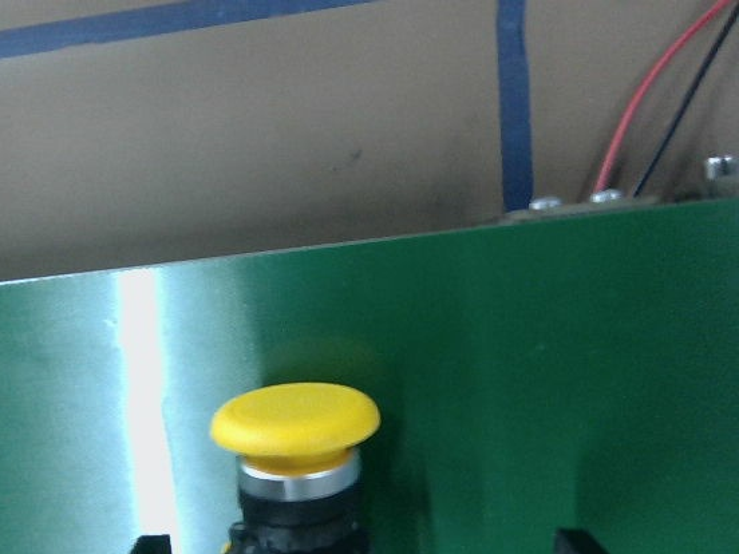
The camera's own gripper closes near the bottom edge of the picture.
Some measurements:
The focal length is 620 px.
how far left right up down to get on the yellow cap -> 1.7 centimeters left, then 3.4 centimeters up
